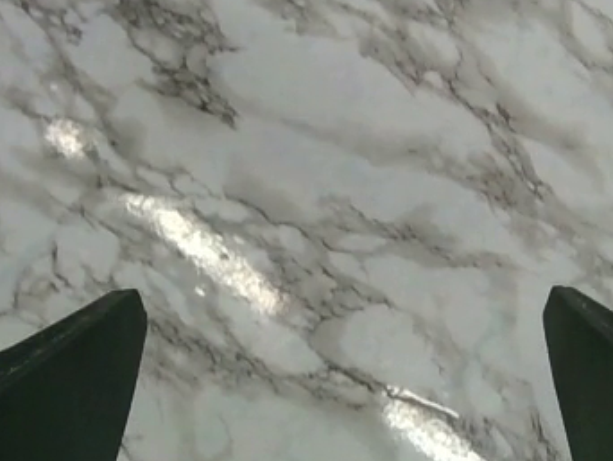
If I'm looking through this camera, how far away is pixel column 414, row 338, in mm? 427
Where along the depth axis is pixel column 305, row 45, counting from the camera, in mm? 478
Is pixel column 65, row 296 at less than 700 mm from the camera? Yes
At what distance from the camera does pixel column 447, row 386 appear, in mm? 419
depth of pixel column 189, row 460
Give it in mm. 412
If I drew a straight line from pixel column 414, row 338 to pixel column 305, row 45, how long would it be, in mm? 209
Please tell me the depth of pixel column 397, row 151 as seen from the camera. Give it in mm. 458
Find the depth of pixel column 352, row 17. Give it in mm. 483
